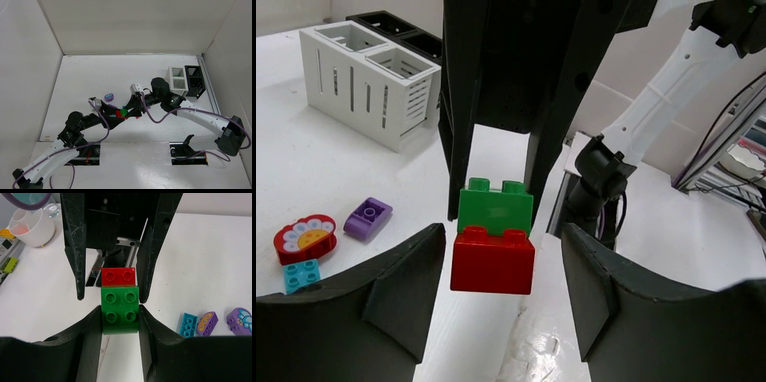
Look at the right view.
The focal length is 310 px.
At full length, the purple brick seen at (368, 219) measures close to 5.7 cm.
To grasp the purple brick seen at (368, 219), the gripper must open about 3.8 cm.
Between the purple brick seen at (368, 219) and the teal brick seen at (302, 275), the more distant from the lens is the purple brick.
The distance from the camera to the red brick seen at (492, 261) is 12.2 cm.
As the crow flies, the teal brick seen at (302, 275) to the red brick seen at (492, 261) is 30.3 cm.
